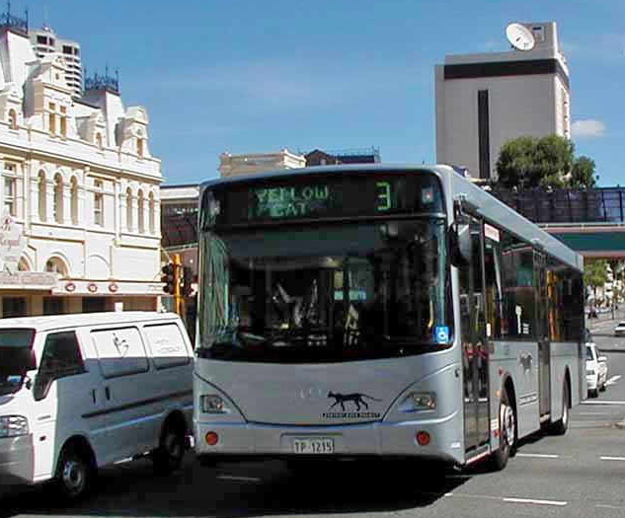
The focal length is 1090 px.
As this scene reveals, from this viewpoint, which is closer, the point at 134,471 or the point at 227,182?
the point at 227,182

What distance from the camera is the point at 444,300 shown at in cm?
989

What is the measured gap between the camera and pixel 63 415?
36.1 ft

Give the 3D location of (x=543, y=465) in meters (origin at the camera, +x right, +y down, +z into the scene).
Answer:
(2.81, 2.51, 13.27)

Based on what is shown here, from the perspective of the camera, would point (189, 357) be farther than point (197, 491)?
Yes

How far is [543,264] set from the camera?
624 inches

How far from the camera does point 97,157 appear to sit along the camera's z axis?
52.3 m

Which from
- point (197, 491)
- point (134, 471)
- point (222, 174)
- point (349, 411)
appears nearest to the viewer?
point (349, 411)

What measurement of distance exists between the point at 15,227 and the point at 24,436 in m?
34.1

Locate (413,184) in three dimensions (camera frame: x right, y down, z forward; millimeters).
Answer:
(935, -697, 10122)

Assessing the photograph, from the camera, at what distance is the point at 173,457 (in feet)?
44.5

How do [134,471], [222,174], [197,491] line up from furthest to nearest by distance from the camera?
[222,174], [134,471], [197,491]

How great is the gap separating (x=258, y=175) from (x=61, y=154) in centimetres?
3976

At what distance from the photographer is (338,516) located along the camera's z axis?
32.7ft

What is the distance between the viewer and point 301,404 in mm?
10003

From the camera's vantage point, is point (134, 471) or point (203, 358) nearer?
point (203, 358)

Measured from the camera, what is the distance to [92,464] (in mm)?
11592

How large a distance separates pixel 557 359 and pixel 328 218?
7596mm

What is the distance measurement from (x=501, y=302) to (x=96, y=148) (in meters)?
42.4

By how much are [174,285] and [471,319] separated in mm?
12910

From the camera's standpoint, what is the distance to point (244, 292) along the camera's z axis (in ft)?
33.5

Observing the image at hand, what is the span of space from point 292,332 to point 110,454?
3129mm

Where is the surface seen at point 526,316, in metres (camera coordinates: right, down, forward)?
(2.76, 0.74, 14.06)
